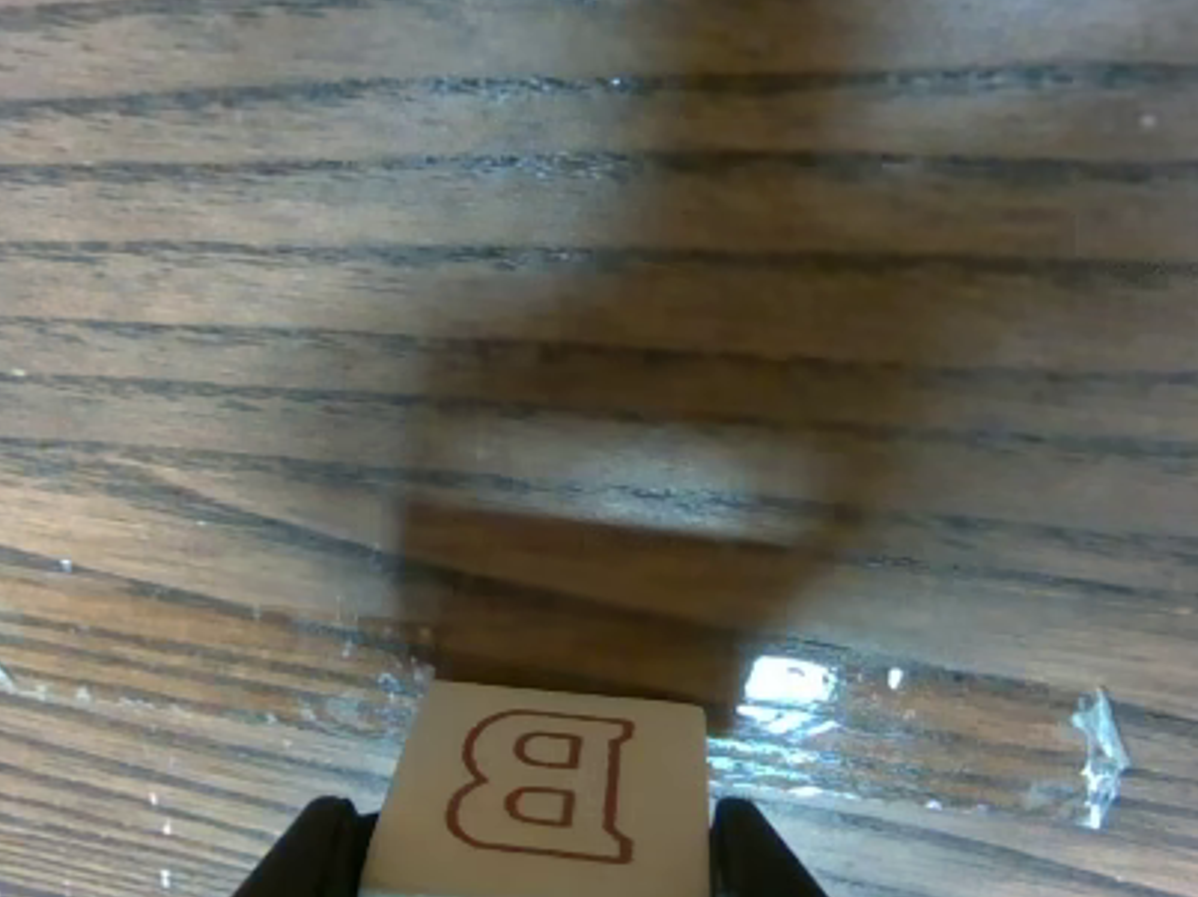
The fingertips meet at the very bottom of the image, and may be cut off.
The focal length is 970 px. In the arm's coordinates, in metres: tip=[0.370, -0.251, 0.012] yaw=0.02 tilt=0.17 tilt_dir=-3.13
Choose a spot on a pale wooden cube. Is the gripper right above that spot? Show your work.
Pale wooden cube: pixel (537, 797)
Where the gripper would land: (494, 857)
Error right in the image ≈ 0.004 m
Error up in the image ≈ 0.010 m
Image right, in the arm's axes = (cos(yaw), sin(yaw)) = (cos(0.02), sin(0.02)) = (1.000, 0.020)
Image up, in the arm's axes = (-sin(yaw), cos(yaw)) = (-0.020, 1.000)
Move = error right · image right + error up · image up = 0.004 · (1.000, 0.020) + 0.010 · (-0.020, 1.000) = (0.004, 0.010) m
Goal = tip + move = (0.370, -0.251) + (0.004, 0.010) = (0.374, -0.241) m
Length of the move = √(0.004² + 0.010²) = 0.011 m
Lined up (within 0.02 m)? 0.011 < 0.02, so yes
